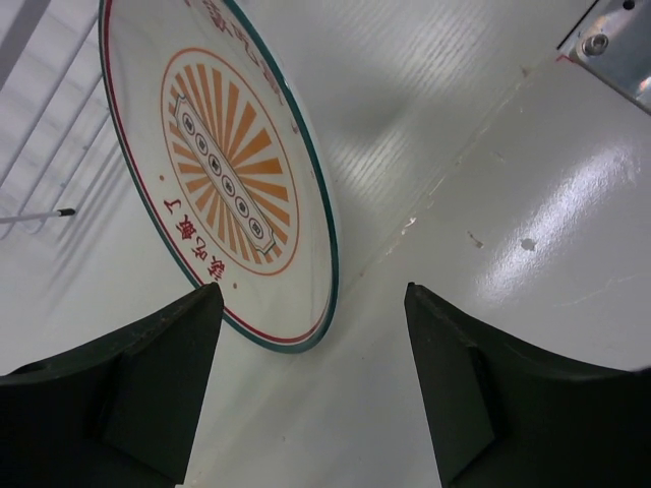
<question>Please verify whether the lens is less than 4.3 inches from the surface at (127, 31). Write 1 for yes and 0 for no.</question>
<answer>0</answer>
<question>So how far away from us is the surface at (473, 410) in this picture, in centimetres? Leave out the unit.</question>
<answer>8.3</answer>
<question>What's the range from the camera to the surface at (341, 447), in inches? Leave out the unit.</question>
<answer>10.5</answer>
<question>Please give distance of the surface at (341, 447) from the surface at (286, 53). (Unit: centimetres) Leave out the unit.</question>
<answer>27.1</answer>
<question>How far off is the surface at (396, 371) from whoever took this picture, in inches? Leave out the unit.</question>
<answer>10.3</answer>
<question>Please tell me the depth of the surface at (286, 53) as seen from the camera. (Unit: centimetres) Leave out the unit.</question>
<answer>27.1</answer>
